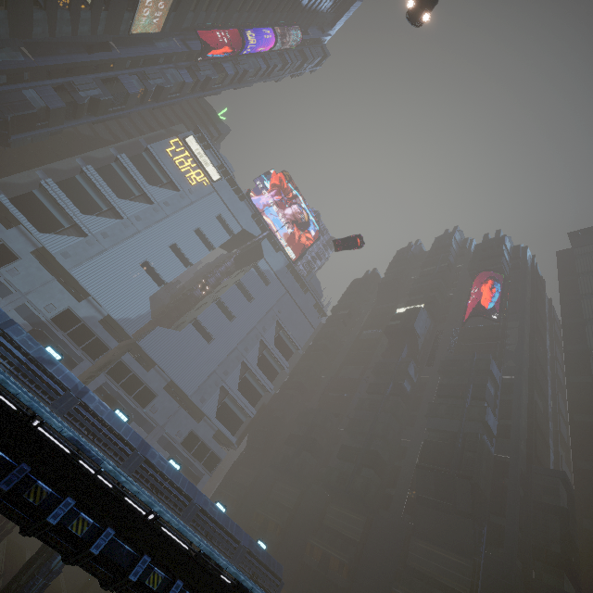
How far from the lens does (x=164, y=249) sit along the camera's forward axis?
167ft

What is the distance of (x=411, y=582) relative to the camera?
96.2 ft

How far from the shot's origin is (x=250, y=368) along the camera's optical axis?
57.4 m

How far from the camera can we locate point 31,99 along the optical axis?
38.2 metres

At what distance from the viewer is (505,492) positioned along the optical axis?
31.4 m

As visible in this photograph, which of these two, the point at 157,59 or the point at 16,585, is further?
the point at 157,59

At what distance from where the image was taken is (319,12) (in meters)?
77.4

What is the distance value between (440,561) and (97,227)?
5948cm

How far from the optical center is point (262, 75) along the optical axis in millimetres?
73750

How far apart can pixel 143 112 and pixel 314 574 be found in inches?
3543

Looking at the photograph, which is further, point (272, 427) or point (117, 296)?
point (272, 427)

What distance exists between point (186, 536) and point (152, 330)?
4434cm

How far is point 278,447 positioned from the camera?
188 ft

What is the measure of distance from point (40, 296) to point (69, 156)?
1334 inches

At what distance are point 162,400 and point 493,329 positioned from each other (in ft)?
179

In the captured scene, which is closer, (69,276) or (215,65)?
(69,276)

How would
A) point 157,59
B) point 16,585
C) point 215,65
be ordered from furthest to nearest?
1. point 215,65
2. point 157,59
3. point 16,585

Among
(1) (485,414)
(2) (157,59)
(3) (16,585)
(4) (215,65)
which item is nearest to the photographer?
(3) (16,585)

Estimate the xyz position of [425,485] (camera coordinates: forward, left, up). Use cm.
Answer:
(3366, -1467, -2151)

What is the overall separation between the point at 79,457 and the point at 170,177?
56344 millimetres

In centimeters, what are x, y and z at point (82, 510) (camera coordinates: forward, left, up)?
(757, 545, -545)

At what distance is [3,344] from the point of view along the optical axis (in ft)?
57.4

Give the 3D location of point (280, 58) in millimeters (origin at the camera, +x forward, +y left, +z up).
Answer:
(75125, 4108, 60217)
